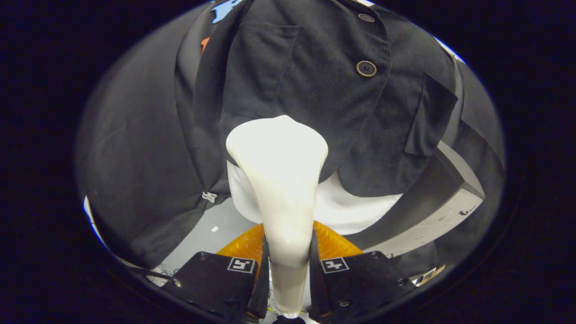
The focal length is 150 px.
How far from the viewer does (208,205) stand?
3.642 feet

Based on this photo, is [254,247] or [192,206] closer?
[254,247]

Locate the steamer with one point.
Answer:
(280,189)

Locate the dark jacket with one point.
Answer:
[324,81]

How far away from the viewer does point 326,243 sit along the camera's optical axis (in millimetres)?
96

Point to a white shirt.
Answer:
[355,211]

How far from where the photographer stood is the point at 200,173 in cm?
93.3

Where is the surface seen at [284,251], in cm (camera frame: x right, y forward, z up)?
(-0.5, 9.4, -7.3)

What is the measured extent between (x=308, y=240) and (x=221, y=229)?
115.1 centimetres

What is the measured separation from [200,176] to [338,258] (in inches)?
44.70

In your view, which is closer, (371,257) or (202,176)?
(371,257)

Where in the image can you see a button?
[366,68]

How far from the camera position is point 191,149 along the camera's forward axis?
78.6 cm

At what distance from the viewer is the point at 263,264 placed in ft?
0.231

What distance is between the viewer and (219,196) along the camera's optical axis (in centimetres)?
119.2

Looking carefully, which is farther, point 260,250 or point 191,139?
point 191,139

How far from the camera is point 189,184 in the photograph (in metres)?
0.906

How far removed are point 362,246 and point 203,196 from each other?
1.246 m

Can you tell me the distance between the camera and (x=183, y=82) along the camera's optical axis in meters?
0.503

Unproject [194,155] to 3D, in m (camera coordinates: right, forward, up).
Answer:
(-0.646, 0.826, 0.091)

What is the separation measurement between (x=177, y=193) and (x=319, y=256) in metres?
1.138
